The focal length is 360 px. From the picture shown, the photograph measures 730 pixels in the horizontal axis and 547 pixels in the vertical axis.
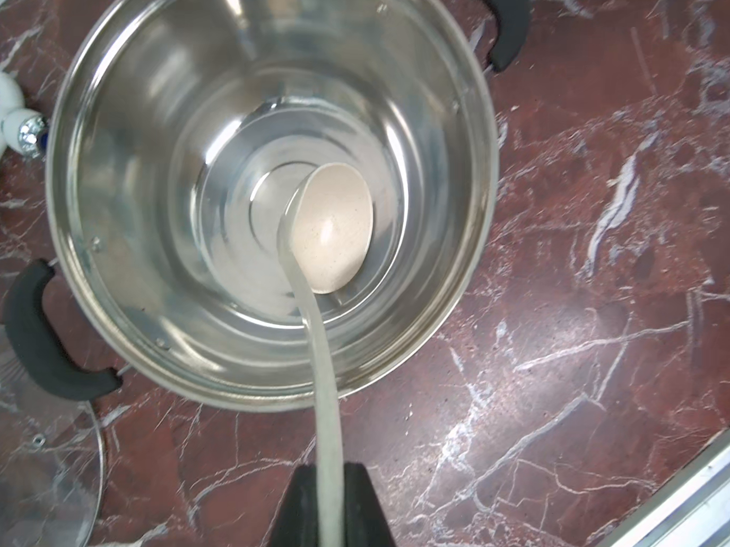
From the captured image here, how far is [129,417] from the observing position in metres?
0.298

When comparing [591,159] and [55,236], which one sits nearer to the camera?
[55,236]

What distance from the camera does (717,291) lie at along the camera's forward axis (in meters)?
0.326

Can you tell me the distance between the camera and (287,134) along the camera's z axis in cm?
31.2

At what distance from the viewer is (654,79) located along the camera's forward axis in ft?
1.095

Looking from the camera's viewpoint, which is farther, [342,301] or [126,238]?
[342,301]

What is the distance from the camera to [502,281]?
12.59 inches

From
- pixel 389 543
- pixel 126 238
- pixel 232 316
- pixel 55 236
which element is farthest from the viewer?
pixel 232 316

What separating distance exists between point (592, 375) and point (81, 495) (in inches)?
17.88

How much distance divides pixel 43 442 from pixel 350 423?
0.268 metres

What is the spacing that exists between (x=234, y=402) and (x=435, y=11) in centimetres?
23.0

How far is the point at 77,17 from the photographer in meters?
0.316

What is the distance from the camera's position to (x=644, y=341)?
0.322 m

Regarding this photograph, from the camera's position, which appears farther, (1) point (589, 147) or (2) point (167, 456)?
(1) point (589, 147)

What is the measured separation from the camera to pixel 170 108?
0.243 meters

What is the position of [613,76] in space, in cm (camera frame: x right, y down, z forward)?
(21.1, -15.9, 33.3)

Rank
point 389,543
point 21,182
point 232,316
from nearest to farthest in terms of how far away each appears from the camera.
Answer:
point 389,543, point 232,316, point 21,182

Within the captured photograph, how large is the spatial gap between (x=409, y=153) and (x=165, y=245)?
7.85 inches

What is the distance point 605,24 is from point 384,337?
329 mm

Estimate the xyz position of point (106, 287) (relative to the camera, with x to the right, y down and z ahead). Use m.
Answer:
(-0.157, 0.008, 0.200)

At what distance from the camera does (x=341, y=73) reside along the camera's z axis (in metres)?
0.279

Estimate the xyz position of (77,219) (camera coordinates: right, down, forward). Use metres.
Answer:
(-0.175, -0.030, 0.199)

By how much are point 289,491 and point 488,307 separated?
26.7cm
